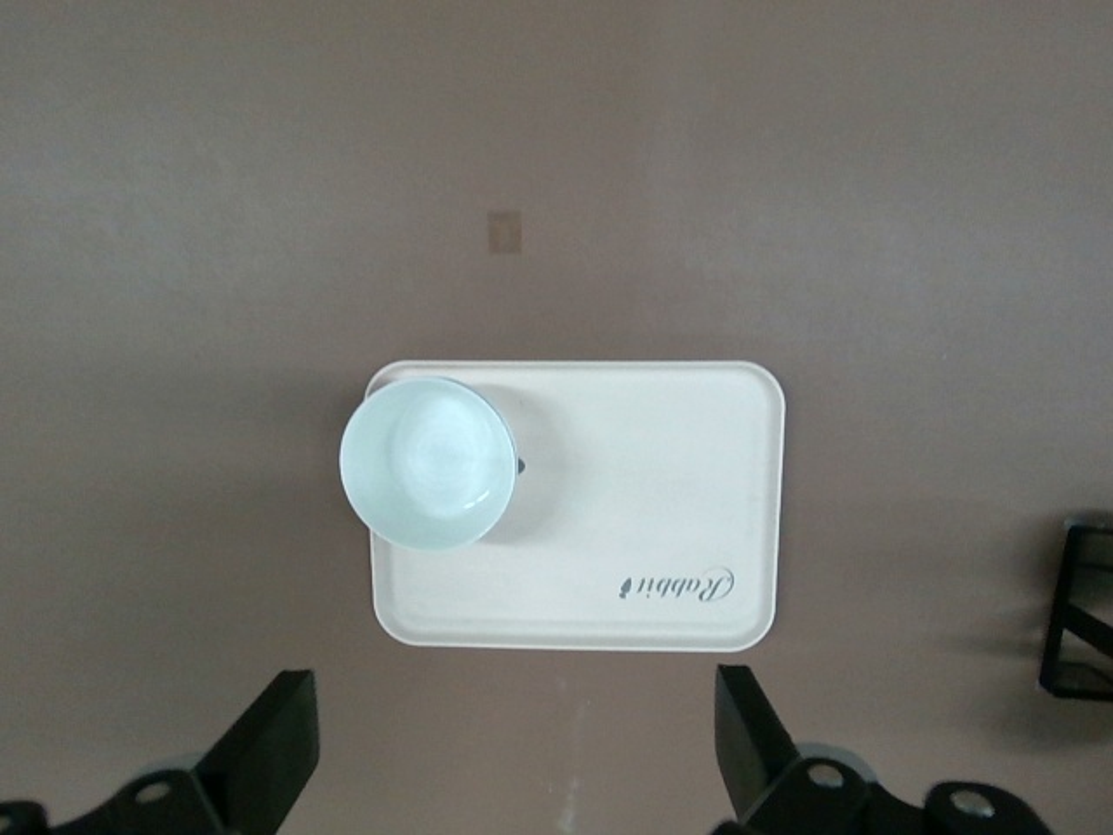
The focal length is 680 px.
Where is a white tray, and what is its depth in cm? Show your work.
Position in the image: (635, 538)
Edge pixels: (576, 362), (576, 647)
Span in pixels = 647 - 362 = 285 px
Real span ≈ 22.0 cm
Distance = focal length · real span / span in pixels = 680 · 22.0 / 285 = 52.5 cm
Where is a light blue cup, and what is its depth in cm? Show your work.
Position in the image: (426, 451)
Edge pixels: (428, 378), (428, 548)
Span in pixels = 548 - 378 = 170 px
Real span ≈ 11.7 cm
Distance = focal length · real span / span in pixels = 680 · 11.7 / 170 = 46.8 cm
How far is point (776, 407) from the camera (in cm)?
48.4
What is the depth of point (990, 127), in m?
0.452
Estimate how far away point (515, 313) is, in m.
0.487
